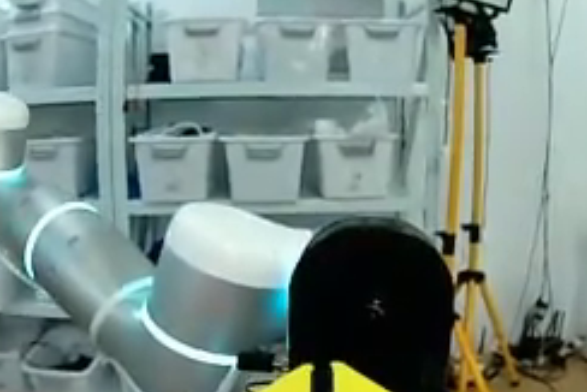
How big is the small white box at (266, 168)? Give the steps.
True size ~ 24.6 cm
Opposite edges: (229, 168), (301, 168)
Size in the image = 301 - 229 = 72 px
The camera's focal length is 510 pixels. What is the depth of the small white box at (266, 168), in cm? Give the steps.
Distance from the camera = focal length * true size / size in the image = 510 * 24.6 / 72 = 174.2 cm
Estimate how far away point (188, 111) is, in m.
2.14
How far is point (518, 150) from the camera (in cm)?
243.9
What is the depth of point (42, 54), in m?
1.64
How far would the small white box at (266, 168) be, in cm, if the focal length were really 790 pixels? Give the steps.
Distance from the camera = focal length * true size / size in the image = 790 * 24.6 / 72 = 269.9 cm
